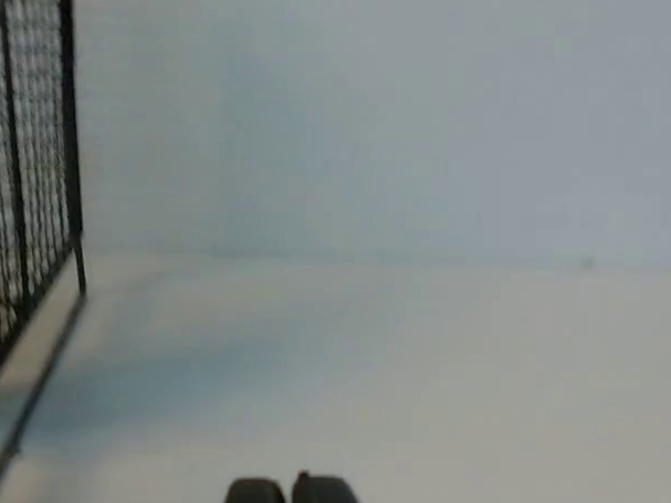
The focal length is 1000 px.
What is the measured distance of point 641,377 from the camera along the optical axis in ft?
1.55

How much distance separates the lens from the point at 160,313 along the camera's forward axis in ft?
1.65

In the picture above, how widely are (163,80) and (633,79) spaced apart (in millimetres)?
248

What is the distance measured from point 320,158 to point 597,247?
0.17 m

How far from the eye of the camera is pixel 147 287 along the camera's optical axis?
0.53 meters

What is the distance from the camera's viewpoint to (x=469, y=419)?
43.4 centimetres

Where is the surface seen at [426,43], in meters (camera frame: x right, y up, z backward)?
(0.047, 0.109, -0.537)

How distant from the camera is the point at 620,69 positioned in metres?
0.54

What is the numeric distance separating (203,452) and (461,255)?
24.1cm

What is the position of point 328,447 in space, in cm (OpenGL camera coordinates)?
(-0.3, -8.0, -41.0)

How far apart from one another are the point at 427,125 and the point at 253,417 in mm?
209

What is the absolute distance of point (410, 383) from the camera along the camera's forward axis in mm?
457

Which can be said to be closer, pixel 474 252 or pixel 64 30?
pixel 64 30

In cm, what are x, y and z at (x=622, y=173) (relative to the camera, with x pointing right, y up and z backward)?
(15.5, 4.2, -56.6)

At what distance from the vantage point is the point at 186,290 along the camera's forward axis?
20.72 inches

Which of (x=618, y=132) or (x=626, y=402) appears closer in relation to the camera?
(x=626, y=402)

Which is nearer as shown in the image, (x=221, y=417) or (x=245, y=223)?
(x=221, y=417)

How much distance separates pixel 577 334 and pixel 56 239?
0.854ft

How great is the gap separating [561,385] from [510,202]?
0.470 ft

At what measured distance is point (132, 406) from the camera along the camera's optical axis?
42.8 cm

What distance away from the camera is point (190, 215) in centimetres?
58.1
